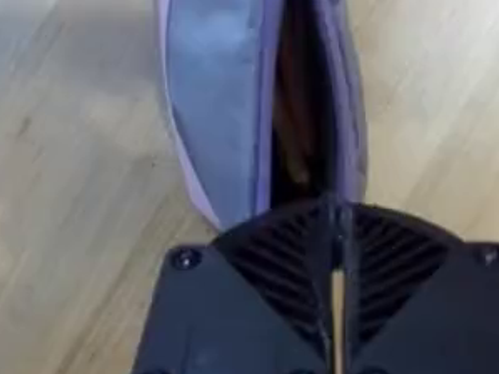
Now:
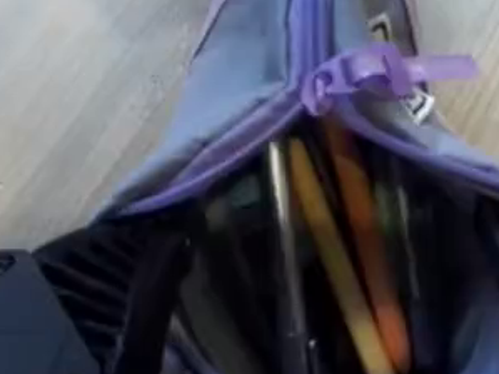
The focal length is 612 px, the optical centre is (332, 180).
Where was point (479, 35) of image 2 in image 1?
out of view
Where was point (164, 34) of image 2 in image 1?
out of view
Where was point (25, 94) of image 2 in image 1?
out of view
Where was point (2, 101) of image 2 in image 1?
out of view
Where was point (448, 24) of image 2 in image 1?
out of view
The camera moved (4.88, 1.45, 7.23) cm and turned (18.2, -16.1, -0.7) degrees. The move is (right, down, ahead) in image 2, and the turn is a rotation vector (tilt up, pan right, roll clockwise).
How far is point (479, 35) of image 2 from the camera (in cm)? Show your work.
Match in image 1: out of view, so can't triangulate
Depth by eye ≈ 27.2 cm
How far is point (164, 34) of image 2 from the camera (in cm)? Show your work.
Match in image 1: out of view, so can't triangulate
Depth by eye ≈ 25.0 cm
